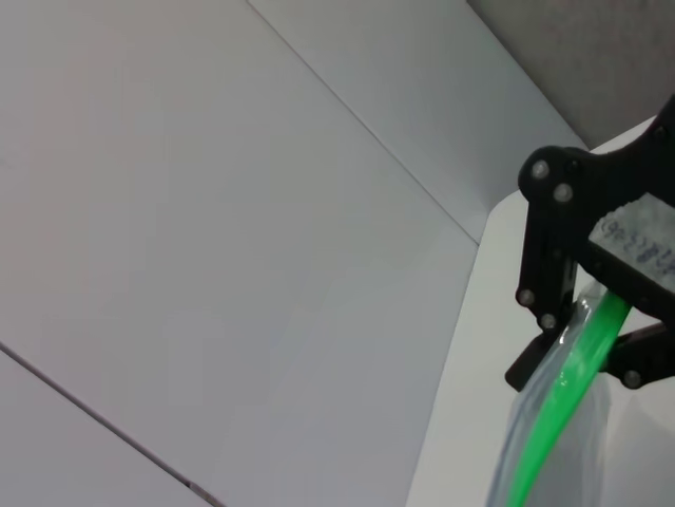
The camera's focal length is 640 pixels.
camera to the spot at column 281, row 371 distance pls
Report lengths in centimeters.

45.3 cm

Depth reading at the spot at column 401, row 427, in centimeters?

51.0 cm

From the camera, how far is the spot at column 266, row 315, in centimeters?

46.0 cm

If I'm looking through this camera, how far away is the spot at column 348, row 67, in centimeters?

60.2 cm

What's the camera depth reading for the spot at column 136, row 162, in centimeters?

43.8 cm

The spot at column 454, row 156: less than 93 cm from camera?

yes

